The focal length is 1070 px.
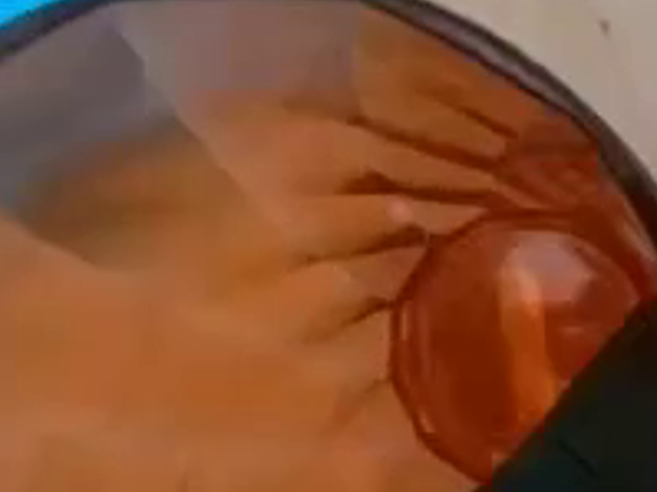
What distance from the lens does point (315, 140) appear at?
14.4 centimetres

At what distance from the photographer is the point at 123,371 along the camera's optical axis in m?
0.153

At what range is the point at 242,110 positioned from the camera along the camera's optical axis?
5.56 inches

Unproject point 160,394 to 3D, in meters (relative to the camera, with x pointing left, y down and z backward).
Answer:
(0.021, 0.019, -0.153)

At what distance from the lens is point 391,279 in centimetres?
15.4

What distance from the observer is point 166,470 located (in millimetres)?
152

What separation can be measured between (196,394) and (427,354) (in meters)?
0.031

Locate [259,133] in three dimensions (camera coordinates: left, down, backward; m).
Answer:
(0.008, -0.014, -0.143)

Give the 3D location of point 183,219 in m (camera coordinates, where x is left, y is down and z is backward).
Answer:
(0.018, -0.004, -0.150)

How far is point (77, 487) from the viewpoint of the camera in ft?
0.491

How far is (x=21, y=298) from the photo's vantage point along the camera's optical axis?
149mm

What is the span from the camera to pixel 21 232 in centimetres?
14.8

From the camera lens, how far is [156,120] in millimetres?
142
